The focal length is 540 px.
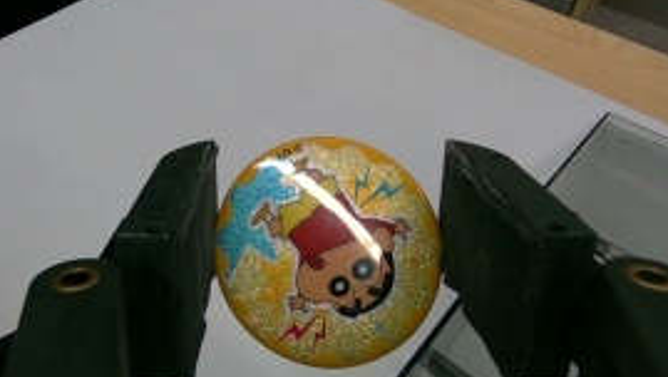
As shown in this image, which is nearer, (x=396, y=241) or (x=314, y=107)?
(x=396, y=241)

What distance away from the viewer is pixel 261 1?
378mm

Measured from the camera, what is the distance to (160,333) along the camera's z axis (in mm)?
70

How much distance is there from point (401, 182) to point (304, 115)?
21.8cm

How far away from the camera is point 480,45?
353 millimetres

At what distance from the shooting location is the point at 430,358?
0.667ft

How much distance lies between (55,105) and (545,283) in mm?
311

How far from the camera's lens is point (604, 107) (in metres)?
0.321

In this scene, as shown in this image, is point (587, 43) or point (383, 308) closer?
point (383, 308)

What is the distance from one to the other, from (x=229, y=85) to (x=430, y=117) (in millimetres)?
121

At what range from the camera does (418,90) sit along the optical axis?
0.324m

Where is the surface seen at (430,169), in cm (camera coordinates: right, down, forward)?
(4.9, -1.0, 28.5)

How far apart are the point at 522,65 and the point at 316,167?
0.935ft

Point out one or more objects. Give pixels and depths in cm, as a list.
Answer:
- cartoon badge (329, 249): 8.8 cm

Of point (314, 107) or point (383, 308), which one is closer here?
point (383, 308)

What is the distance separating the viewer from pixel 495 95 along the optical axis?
1.062 ft

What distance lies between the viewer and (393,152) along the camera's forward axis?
292 millimetres

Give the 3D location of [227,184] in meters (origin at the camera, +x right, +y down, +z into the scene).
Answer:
(-0.055, -0.002, 0.274)
